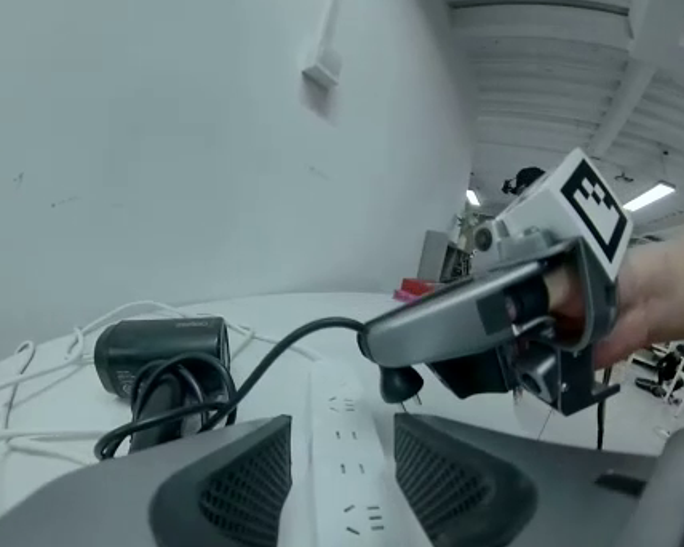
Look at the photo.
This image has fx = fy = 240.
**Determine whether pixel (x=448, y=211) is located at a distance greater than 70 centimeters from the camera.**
yes

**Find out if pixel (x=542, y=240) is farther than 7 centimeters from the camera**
yes

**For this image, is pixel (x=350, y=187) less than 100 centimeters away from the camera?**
yes

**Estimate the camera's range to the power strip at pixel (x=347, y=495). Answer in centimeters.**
11.4 centimeters

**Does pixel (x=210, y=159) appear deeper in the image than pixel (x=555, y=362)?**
yes

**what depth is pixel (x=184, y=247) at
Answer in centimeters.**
39.1 centimeters

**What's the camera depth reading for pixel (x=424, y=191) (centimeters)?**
121.4 centimeters

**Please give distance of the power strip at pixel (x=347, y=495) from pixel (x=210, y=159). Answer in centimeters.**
50.8 centimeters

